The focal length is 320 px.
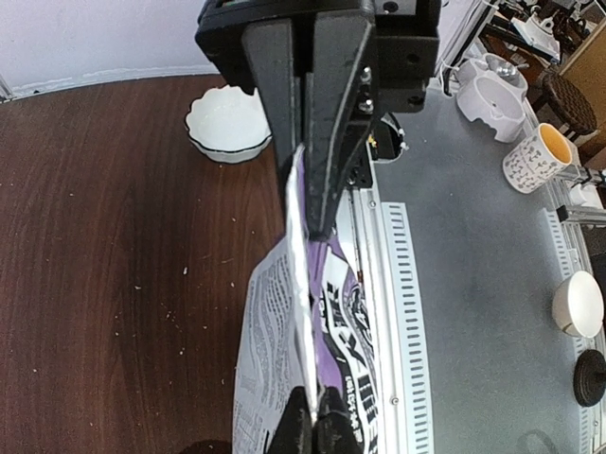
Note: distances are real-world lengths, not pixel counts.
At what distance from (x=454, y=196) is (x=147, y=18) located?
24.77 inches

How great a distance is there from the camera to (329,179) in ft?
0.333

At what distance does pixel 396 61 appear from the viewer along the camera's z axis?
124 millimetres

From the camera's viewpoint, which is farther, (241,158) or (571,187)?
(571,187)

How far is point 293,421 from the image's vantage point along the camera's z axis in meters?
0.071

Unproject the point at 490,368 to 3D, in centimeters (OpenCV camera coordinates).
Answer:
(26.4, 19.4, 39.4)

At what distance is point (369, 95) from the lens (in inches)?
4.86

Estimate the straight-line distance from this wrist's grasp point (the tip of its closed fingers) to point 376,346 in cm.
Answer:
31.5

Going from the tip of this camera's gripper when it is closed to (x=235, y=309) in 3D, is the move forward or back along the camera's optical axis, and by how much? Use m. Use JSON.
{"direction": "forward", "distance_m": 0.286}

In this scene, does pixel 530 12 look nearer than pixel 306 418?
No

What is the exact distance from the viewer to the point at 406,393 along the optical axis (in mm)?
368

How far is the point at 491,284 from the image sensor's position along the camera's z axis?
1.453 feet

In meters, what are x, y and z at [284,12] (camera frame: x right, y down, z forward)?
(-0.010, -0.083, 0.097)

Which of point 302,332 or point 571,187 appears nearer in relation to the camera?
point 302,332

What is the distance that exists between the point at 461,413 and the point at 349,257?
27.7 centimetres

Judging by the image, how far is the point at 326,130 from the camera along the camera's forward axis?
98 mm

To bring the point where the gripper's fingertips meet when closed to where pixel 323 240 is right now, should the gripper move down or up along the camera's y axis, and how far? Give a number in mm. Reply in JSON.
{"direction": "up", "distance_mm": 52}

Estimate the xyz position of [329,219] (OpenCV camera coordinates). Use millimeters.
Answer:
(6, -6, 107)

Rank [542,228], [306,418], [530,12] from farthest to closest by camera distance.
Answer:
[530,12]
[542,228]
[306,418]

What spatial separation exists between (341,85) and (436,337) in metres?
0.392

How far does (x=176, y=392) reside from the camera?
1.082 feet

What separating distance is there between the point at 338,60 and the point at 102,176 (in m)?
0.458

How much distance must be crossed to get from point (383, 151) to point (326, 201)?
1.409 ft

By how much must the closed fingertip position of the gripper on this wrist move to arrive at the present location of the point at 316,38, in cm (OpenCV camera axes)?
(0.1, -12.1, 0.2)

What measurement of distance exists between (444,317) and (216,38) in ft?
1.395

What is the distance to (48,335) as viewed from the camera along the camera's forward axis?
0.319 m

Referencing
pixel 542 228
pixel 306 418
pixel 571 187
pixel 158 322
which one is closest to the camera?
pixel 306 418
